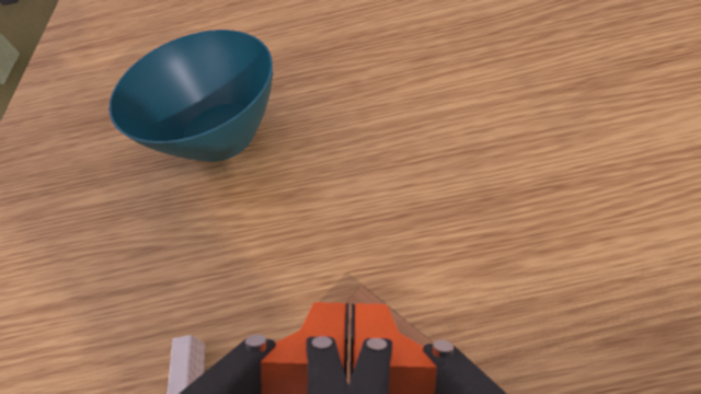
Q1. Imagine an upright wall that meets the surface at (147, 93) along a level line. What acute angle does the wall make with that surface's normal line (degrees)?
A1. About 63°

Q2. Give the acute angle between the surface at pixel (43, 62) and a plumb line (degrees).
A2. About 90°

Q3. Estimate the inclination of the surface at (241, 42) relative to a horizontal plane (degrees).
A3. About 72°

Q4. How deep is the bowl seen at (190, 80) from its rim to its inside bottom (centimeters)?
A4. About 5 centimeters

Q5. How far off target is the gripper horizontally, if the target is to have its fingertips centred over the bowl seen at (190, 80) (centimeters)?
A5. About 21 centimeters

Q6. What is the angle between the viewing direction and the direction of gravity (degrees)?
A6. About 36°

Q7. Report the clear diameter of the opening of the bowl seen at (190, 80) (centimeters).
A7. About 11 centimeters

